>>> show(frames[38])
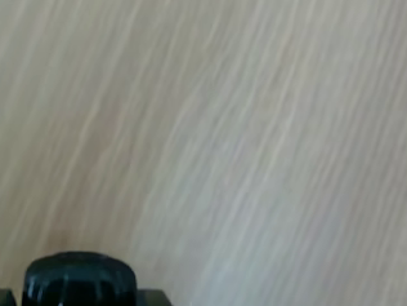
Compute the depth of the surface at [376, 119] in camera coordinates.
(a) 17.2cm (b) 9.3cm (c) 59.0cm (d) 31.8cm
a
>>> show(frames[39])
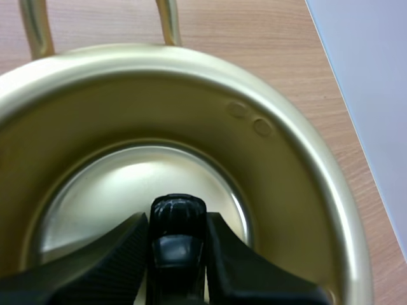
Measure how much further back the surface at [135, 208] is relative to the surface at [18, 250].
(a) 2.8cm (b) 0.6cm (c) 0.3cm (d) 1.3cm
a
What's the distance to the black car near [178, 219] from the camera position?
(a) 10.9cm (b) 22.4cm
a
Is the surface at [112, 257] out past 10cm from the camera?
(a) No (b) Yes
a
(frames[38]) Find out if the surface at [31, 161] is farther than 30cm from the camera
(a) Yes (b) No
b
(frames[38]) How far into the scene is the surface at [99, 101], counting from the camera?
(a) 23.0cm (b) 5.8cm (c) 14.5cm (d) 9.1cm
c
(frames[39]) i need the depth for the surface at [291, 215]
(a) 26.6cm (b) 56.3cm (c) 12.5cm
c
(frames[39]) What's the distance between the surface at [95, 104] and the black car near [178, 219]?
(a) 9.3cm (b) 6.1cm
b
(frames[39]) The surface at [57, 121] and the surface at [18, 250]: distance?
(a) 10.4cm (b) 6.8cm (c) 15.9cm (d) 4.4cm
b
